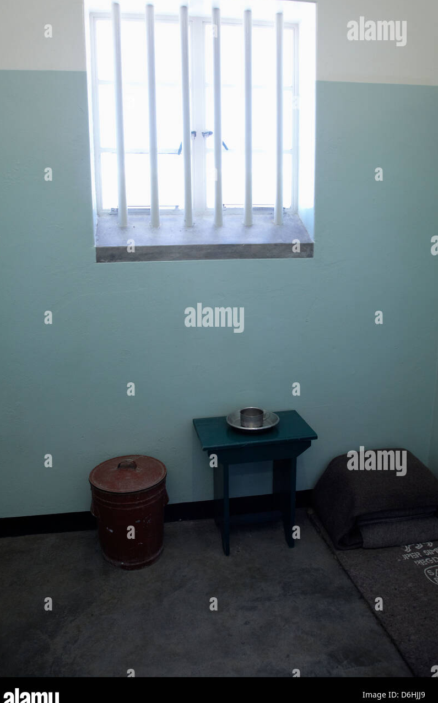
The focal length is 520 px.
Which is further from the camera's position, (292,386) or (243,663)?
(292,386)

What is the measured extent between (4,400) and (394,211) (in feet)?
8.18

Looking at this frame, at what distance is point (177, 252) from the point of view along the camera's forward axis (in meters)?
2.89

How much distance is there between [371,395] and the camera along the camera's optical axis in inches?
129

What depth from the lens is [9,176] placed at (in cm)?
266

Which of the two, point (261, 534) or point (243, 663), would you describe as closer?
point (243, 663)

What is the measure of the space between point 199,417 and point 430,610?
1.52 meters

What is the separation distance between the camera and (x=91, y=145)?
2.77 meters

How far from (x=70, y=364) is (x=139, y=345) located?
400 mm

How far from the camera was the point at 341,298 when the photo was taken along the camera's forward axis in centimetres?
311

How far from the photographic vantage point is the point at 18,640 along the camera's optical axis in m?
2.29

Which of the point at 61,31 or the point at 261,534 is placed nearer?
the point at 61,31

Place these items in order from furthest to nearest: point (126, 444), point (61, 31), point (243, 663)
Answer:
1. point (126, 444)
2. point (61, 31)
3. point (243, 663)

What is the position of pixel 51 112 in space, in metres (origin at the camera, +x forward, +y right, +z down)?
(2.63, -0.86, -1.22)

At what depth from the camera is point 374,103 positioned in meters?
2.92

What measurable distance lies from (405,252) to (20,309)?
226 cm

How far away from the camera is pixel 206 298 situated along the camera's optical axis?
2.96 meters

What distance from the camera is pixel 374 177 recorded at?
301 cm

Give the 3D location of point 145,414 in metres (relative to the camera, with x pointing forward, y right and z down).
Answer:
(3.04, -0.43, 0.36)

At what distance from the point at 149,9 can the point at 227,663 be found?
3217mm

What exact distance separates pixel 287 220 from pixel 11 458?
2.15m

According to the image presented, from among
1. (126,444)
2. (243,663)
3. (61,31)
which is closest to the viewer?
(243,663)

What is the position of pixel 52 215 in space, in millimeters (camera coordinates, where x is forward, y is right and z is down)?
(2732, -881, -722)
